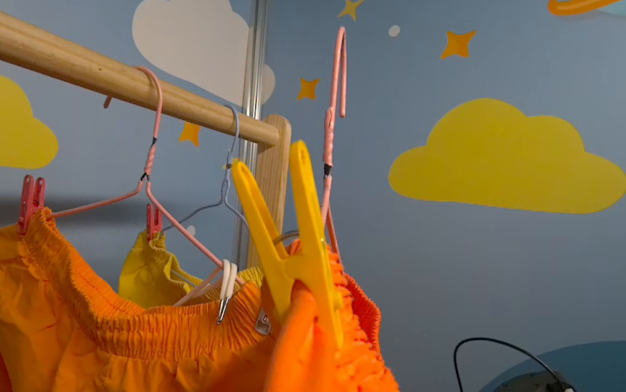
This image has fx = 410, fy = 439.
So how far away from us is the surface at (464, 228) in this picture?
Approximately 753 millimeters
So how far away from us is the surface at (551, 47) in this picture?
Approximately 714 millimeters
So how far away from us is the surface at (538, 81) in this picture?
Approximately 719 millimeters
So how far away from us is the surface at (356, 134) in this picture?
Approximately 833 millimeters
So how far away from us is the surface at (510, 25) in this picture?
Approximately 737 millimeters
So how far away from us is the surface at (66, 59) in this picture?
Approximately 283 millimeters
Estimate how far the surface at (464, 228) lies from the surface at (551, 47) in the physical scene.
Approximately 296 millimeters
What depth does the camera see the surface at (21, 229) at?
Approximately 367 millimeters
